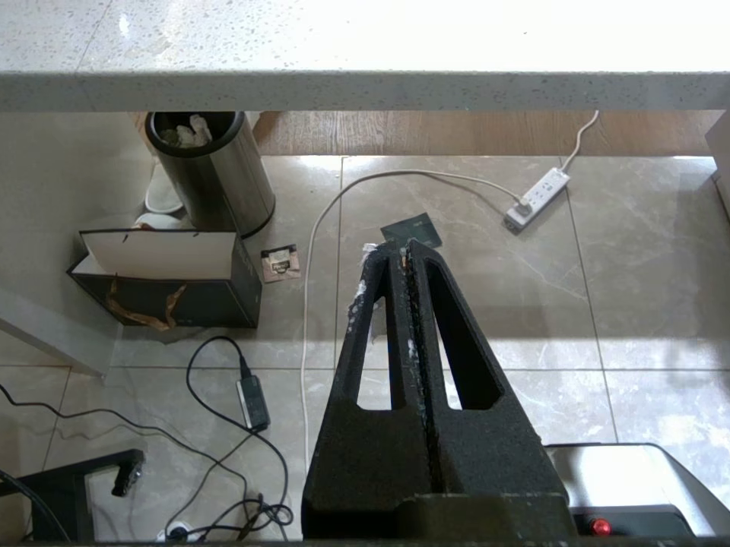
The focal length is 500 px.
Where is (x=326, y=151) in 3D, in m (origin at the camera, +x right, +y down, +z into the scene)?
(-0.112, -0.353, 1.421)

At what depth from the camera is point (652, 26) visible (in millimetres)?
364

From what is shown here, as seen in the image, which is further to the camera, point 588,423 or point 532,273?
point 532,273

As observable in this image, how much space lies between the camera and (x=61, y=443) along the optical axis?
42.86 inches

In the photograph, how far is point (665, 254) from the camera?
4.136 ft

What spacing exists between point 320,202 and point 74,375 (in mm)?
747

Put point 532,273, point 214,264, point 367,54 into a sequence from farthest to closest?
point 532,273 → point 214,264 → point 367,54

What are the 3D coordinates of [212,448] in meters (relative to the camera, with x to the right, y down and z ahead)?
(-0.337, 0.387, 1.069)

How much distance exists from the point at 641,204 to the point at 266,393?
1.092 m

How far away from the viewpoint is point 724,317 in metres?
1.187

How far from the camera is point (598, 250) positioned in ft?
4.161

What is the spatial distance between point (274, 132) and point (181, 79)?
1.141 m

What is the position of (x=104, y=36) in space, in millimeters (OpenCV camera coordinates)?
(-197, -180, 368)

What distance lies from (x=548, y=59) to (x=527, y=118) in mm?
1218

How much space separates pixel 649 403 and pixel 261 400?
2.864 feet

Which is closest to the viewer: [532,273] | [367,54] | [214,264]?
[367,54]

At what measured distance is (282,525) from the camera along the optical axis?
995 millimetres

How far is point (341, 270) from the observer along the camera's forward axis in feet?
4.092

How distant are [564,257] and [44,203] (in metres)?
1.210

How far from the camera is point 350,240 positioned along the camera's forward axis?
1.283m

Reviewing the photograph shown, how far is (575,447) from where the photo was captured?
2.671ft

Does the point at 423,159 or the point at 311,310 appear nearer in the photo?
the point at 311,310

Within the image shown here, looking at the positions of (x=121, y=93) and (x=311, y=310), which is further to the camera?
(x=311, y=310)
